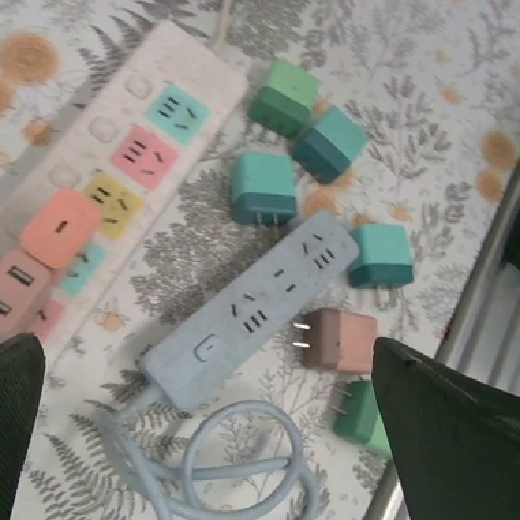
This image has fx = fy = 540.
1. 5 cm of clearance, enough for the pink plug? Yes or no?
yes
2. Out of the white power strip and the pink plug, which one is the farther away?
white power strip
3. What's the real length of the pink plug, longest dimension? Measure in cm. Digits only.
4.3
